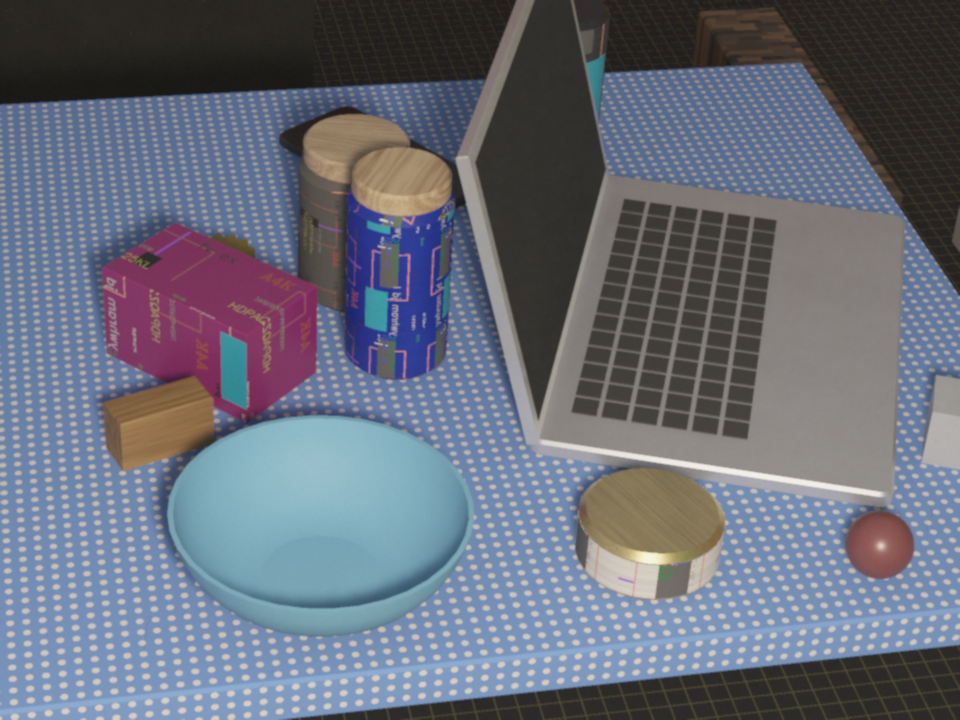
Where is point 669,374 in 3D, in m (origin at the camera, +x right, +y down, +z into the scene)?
(0.122, 0.009, 1.388)

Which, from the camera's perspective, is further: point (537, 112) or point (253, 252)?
point (253, 252)

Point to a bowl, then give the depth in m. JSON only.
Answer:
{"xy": [320, 523], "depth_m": 1.260}

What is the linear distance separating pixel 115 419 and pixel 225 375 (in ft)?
0.270

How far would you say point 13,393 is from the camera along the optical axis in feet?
4.444

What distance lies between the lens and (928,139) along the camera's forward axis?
3522mm

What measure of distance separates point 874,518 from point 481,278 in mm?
368

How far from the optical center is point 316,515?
49.73 inches

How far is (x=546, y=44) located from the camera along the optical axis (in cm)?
142.2

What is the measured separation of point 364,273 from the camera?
52.78 inches

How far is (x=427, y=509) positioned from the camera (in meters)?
1.245

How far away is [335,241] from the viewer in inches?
55.44

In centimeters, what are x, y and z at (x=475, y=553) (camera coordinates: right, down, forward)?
(-0.3, 11.3, 125.4)

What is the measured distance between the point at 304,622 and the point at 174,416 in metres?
0.211

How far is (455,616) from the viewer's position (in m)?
1.210

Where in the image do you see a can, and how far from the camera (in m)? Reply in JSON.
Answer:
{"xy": [649, 534], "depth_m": 1.222}

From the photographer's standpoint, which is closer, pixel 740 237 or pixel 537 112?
pixel 537 112

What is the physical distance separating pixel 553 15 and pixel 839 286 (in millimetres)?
271
